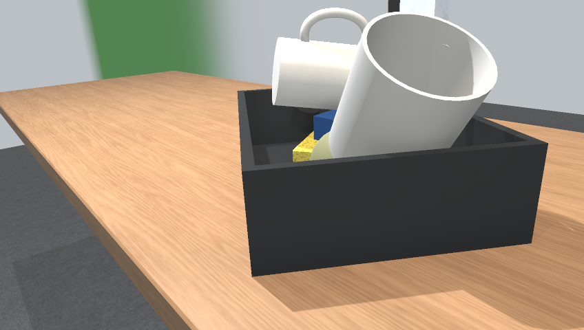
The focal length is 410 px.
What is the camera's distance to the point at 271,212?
0.259 meters

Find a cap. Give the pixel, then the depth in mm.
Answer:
(303, 119), 478 mm

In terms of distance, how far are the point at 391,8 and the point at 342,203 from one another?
8.442 ft

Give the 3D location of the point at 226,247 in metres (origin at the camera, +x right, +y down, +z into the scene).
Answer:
(-0.050, 0.062, 0.311)

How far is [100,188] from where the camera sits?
43.7 cm

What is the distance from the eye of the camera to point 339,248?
27.5 cm

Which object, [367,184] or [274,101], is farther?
[274,101]

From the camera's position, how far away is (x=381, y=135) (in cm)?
26.6

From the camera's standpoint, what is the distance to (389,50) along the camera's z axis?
30.6cm

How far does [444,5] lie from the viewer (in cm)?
142.4

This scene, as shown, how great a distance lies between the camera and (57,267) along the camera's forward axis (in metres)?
1.937

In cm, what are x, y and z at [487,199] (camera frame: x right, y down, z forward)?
(13.2, 2.3, 27.7)

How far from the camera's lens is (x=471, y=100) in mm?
238

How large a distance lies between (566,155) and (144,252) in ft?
1.477

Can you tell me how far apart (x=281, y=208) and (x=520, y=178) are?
0.162m

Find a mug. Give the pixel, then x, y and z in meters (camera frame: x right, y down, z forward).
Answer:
[421, 66], at (0.099, -0.075, 0.314)

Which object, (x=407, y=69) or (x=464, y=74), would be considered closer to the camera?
(x=464, y=74)

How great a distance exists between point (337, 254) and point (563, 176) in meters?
0.275

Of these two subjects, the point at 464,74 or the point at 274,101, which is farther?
the point at 274,101
